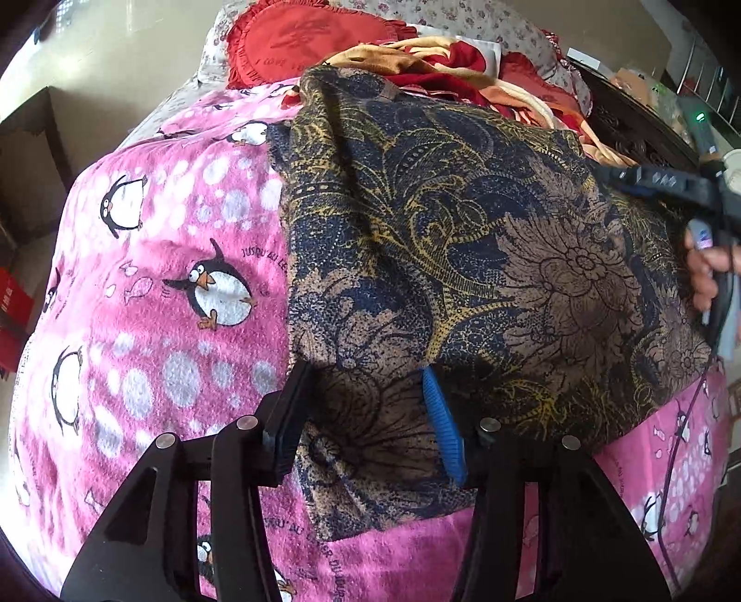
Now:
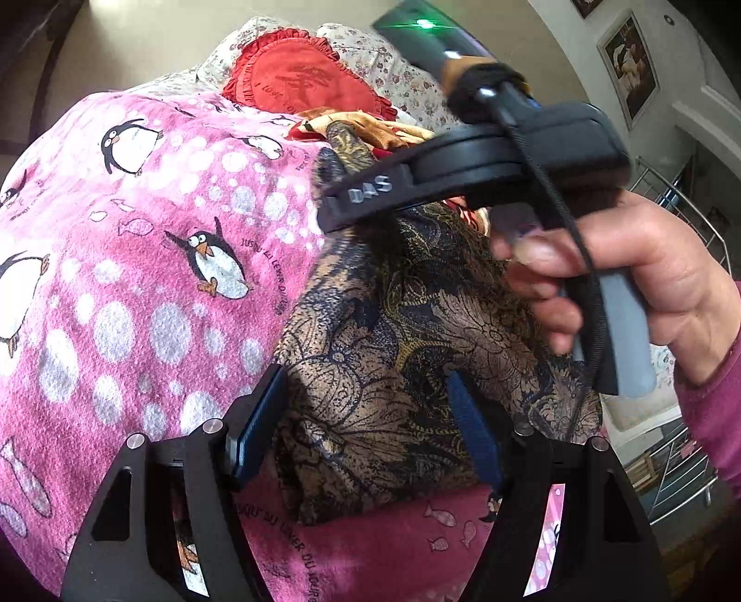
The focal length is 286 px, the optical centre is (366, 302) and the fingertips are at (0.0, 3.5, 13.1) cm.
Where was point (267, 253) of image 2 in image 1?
[271, 254]
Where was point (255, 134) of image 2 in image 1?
[244, 123]
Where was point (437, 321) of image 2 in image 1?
[500, 265]
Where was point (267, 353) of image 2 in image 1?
[280, 371]
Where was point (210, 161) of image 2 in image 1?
[192, 183]
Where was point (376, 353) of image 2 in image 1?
[402, 344]
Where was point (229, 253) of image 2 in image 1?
[230, 272]
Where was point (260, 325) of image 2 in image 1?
[268, 343]
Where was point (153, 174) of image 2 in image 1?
[151, 220]
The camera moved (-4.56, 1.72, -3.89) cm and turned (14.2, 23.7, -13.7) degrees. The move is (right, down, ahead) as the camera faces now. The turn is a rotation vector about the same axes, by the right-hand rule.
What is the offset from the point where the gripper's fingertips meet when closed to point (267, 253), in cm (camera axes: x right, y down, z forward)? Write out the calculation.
Same point in image 1: (271, 254)
Lens distortion: small
Corrected for the turn = (271, 254) rotated by (-14.2, -23.7, 13.7) degrees = (124, 280)
Disparity in x = 124 - 267 = -143 px
Pixels from centre = 124 - 366 = -242 px
Depth = (focal length × move right - pixels from centre × move ahead) / disparity = (286 × (-4.56) - (-242) × (-3.89)) / (-143) = (-1304.16 - 941.38) / (-143) = -2245.54 / (-143) = 15.7 cm
Right of the camera ≈ -5.7 cm
Down from the camera ≈ -2.9 cm
From the fingertips = (right, down, depth) - fingertips = (-5.7, -2.9, 15.7) - (0.0, 3.5, 13.1) = (-5.7, -6.4, 2.6) cm
Between the fingers? no
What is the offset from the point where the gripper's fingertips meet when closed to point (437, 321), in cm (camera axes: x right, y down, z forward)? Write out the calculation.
Same point in image 1: (500, 265)
Lens distortion: too large to triangulate
Depth by eye ≈ 19.6 cm
Right of the camera = (x - centre x) × depth / focal length = (437 - 366) × 19.6 / 286 = 4.9 cm
Down from the camera = (y - centre y) × depth / focal length = (321 - 302) × 19.6 / 286 = 1.3 cm
From the fingertips = (right, down, depth) - fingertips = (4.9, 1.3, 19.6) - (0.0, 3.5, 13.1) = (4.9, -2.2, 6.5) cm
Between the fingers? no
